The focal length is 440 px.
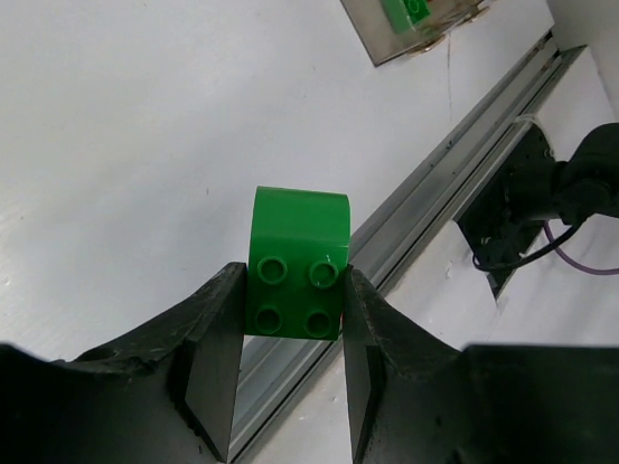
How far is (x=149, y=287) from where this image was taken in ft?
0.981

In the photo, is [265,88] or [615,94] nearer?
[265,88]

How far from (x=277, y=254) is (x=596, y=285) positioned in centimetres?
66.0

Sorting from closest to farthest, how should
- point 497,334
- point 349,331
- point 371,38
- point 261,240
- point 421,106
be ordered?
point 349,331, point 261,240, point 371,38, point 421,106, point 497,334

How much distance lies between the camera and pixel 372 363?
0.238 feet

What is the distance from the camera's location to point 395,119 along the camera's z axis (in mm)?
426

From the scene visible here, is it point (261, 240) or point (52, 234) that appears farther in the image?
point (52, 234)

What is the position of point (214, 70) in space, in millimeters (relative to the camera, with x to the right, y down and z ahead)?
(-71, -121, 326)

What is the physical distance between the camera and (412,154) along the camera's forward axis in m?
0.438

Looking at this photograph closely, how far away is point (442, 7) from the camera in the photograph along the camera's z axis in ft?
1.487

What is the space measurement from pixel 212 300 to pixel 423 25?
393mm

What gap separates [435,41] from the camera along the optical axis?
15.53 inches

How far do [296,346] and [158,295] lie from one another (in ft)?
0.420

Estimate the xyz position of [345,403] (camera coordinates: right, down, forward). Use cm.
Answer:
(3.1, 14.8, 38.0)

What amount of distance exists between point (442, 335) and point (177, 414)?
415 mm

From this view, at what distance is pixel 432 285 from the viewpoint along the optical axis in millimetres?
439

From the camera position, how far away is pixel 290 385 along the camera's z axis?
36.8cm

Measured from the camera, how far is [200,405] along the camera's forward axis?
8.9 cm

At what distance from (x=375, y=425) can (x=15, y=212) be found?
26.9 cm

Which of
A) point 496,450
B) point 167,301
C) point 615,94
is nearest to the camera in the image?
point 496,450

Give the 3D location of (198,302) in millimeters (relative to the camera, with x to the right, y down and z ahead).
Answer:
(-27, 17, 106)

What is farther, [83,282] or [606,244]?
[606,244]

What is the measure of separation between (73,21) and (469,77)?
396 mm
